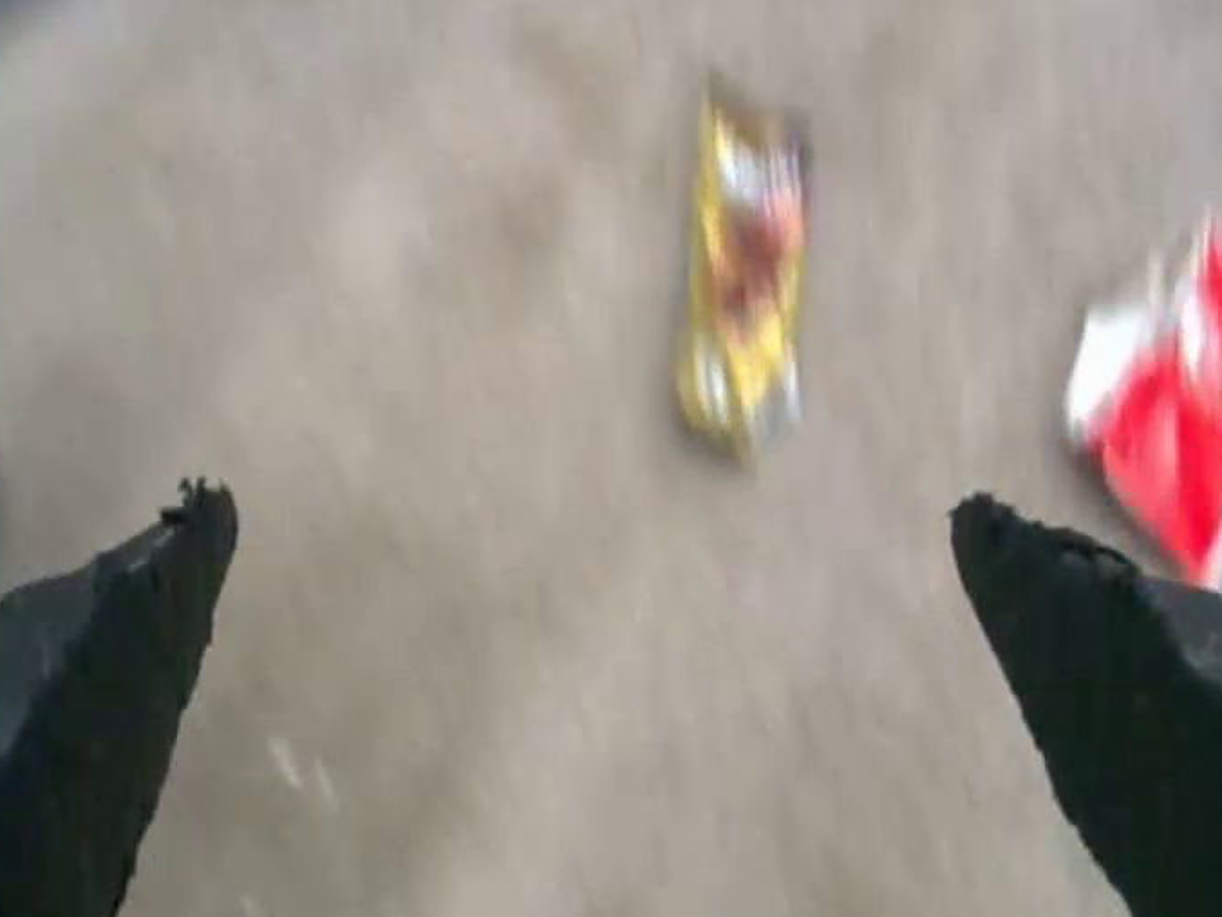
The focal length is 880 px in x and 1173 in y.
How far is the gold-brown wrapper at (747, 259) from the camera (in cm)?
51.1
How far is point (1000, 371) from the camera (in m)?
0.497
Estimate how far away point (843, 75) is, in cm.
59.6
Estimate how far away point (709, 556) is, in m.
0.453
